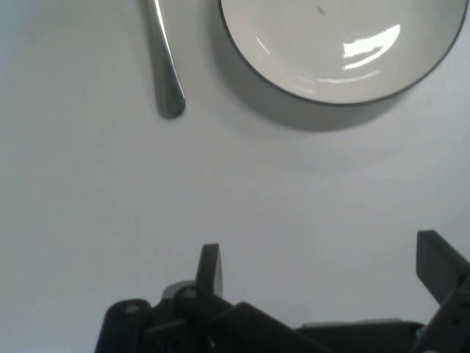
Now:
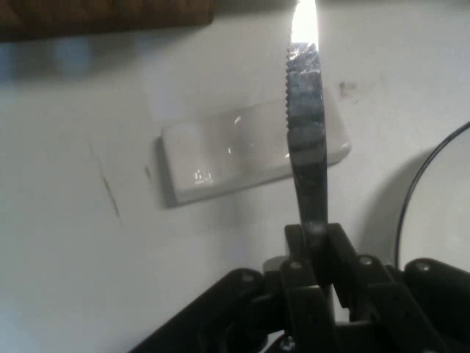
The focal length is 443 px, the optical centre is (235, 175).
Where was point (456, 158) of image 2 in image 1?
out of view
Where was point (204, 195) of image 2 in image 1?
out of view
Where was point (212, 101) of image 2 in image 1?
out of view
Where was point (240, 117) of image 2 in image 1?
out of view
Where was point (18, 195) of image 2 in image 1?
out of view
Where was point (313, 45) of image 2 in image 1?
out of view
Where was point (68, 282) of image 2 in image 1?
[14, 17]
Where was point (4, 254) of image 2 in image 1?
out of view
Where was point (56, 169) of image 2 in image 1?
out of view
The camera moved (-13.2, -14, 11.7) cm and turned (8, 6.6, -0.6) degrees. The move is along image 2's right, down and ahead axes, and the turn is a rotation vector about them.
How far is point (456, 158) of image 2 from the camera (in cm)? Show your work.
Match in image 1: out of view, so can't triangulate
Estimated depth: about 25.6 cm
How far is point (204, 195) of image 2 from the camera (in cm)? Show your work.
Match in image 1: out of view, so can't triangulate
Estimated depth: about 25.1 cm
